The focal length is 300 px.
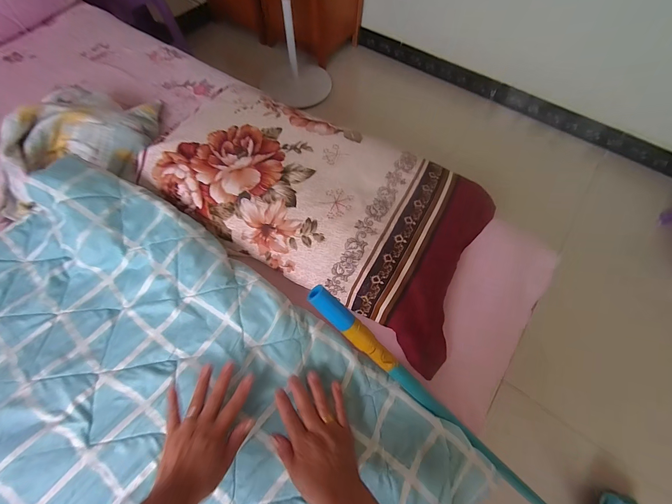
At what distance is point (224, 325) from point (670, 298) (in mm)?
1727

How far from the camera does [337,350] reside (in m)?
0.467

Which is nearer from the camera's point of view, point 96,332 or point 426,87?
point 96,332

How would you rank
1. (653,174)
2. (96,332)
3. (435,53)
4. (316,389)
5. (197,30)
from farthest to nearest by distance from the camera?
(197,30)
(435,53)
(653,174)
(96,332)
(316,389)

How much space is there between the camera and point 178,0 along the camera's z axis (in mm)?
1631

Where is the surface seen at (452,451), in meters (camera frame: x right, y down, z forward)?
(0.165, 0.284, 0.430)

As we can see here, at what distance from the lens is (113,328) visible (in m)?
0.489

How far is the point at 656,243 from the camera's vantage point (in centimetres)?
128.0

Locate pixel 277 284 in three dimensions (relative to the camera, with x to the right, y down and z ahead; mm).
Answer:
(-120, 66, 623)

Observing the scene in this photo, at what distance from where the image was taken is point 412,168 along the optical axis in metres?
0.566

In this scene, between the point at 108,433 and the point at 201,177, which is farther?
the point at 201,177

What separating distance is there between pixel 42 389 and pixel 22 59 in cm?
98.6

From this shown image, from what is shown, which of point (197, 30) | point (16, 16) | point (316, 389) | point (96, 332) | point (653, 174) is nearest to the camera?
point (316, 389)

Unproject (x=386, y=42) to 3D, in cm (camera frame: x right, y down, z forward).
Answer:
(27.9, -116.7, 168.7)

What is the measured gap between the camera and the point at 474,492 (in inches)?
16.80

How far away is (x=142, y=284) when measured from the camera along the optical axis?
513 millimetres

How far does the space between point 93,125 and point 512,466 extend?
1.332 m

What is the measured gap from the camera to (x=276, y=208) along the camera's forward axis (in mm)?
539

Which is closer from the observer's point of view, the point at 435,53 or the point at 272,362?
the point at 272,362

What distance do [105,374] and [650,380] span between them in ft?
5.807

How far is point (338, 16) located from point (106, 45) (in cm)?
109.5

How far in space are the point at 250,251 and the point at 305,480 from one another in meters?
0.372

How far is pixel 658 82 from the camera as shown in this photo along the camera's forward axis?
4.450 ft
